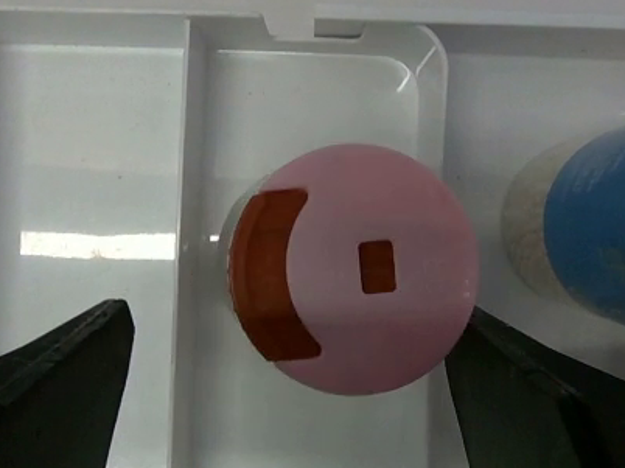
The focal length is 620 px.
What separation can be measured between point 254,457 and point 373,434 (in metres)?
0.04

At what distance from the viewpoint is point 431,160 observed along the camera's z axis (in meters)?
0.21

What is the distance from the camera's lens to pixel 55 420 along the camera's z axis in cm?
10.4

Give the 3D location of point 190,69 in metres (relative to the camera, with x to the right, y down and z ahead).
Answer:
(-0.042, -0.056, 0.206)

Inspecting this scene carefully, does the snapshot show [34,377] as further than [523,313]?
No

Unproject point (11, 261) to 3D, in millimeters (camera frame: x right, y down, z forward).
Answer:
(-110, 10, 218)

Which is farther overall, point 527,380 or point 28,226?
point 28,226

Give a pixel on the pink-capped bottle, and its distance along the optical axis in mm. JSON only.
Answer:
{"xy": [353, 269], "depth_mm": 115}

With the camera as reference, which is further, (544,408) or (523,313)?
(523,313)

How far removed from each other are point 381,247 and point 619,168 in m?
0.07

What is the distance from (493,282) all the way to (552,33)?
87mm

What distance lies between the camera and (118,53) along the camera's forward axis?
218 millimetres

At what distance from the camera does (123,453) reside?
0.22 meters

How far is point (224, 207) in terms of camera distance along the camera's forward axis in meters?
0.22

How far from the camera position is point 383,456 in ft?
0.73

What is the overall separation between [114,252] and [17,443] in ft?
0.44

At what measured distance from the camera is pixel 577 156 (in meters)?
0.18

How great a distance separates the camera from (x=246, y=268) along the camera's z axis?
0.12m
